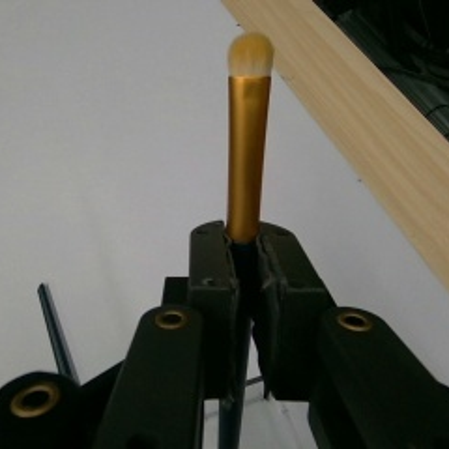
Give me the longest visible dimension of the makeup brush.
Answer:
I'd say 4.6 cm.
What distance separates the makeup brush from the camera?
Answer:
7.9 cm or so.
